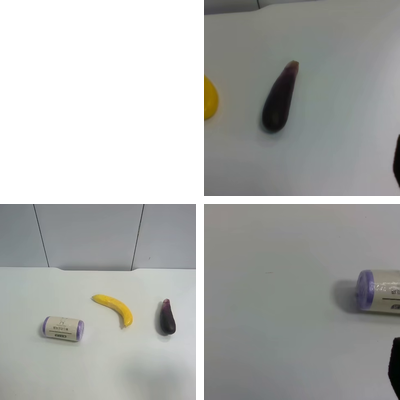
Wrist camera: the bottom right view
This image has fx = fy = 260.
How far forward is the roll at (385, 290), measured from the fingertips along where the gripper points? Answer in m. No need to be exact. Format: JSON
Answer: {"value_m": 0.23}
